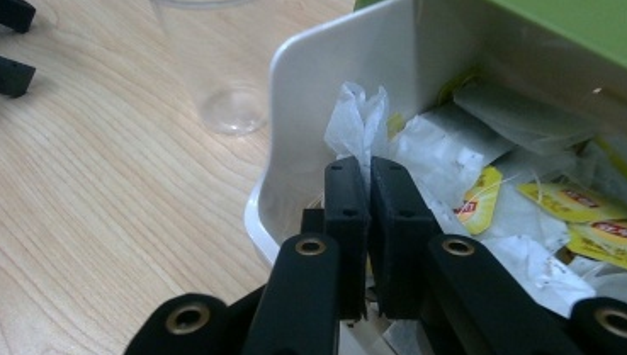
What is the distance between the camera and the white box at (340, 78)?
123 mm
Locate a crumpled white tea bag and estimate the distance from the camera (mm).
(355, 123), 118 mm
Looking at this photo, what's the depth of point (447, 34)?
147 mm
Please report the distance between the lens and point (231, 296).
177 mm
